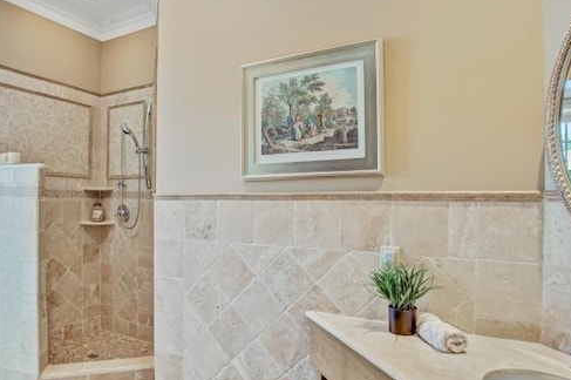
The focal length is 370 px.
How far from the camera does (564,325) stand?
125 centimetres

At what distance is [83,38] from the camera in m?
3.34

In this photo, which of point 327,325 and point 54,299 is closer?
point 327,325

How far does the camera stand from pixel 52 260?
2829 mm

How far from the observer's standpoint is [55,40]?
3114mm

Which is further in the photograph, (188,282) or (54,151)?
(54,151)

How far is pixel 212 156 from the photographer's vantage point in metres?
1.94

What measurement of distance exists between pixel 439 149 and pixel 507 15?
515mm

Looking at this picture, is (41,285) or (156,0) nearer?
(41,285)

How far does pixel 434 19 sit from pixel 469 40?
0.16 m

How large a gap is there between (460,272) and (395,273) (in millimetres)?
255

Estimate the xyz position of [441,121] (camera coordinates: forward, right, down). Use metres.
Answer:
(1.50, 0.61, -0.27)

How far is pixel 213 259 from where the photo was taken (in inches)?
74.5

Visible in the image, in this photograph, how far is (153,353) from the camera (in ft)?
9.32

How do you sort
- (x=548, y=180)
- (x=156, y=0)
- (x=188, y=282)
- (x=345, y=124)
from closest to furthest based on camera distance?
1. (x=548, y=180)
2. (x=345, y=124)
3. (x=188, y=282)
4. (x=156, y=0)

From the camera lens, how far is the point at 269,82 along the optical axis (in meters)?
1.81

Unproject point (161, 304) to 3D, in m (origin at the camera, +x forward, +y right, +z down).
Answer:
(2.03, -0.71, 0.65)

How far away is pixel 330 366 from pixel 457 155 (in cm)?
95

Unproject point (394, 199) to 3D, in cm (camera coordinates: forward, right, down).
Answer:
(154, 44, 4)

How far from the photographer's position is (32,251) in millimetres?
2454

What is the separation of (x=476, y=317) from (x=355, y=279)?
1.50ft

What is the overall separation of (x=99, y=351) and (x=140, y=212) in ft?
3.88

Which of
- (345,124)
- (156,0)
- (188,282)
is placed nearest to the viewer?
(345,124)
